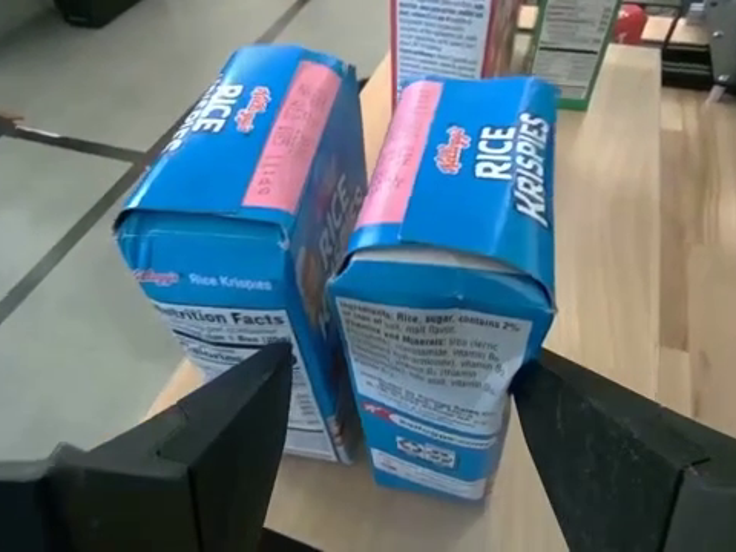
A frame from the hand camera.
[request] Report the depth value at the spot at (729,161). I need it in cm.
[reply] 50.2 centimetres
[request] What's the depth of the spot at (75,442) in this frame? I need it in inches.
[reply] 48.3 inches
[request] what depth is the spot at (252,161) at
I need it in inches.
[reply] 4.2 inches
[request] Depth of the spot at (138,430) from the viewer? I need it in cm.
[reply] 6.6 centimetres
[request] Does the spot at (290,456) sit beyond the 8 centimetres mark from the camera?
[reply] Yes
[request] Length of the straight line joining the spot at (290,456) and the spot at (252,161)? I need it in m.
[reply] 0.125 metres
